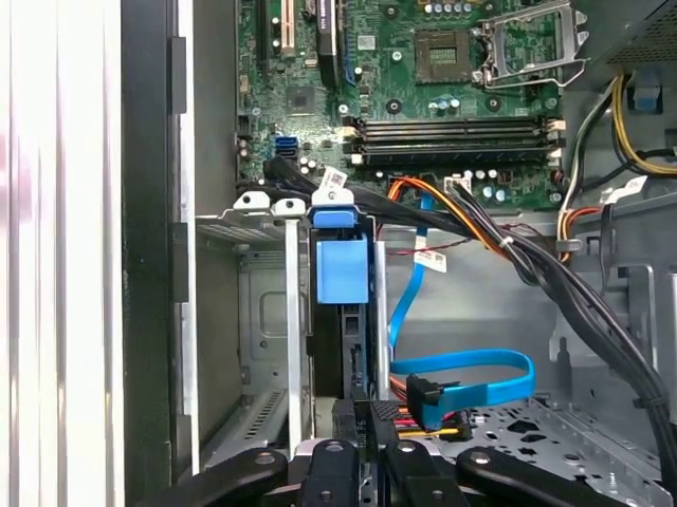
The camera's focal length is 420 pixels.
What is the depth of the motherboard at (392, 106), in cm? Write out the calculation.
Physical size ≈ 24.3 cm
Opposite edges: (239, 106), (560, 106)
Size in the image = 560 − 239 = 321 px
Depth = focal length × physical size / size in the image = 420 × 24.3 / 321 = 31.8 cm
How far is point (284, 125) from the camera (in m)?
0.320
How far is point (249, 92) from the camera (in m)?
0.321
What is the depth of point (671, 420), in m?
0.170
